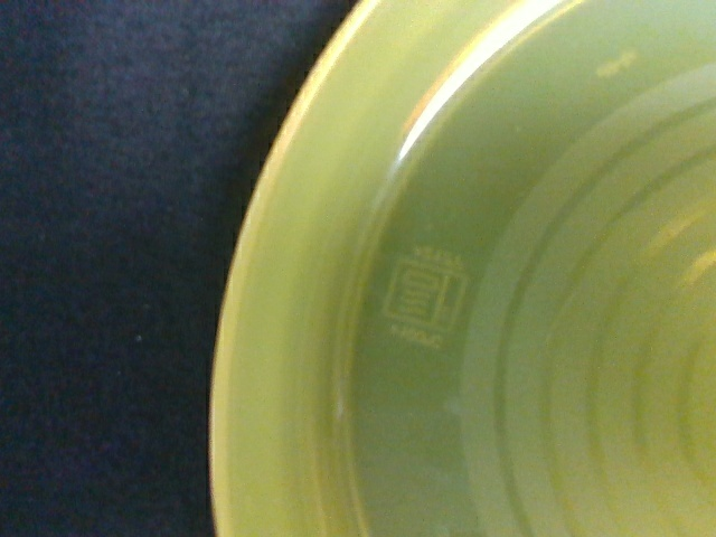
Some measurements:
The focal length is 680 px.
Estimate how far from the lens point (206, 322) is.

About 0.112 m.

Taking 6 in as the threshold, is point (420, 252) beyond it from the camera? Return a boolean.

false

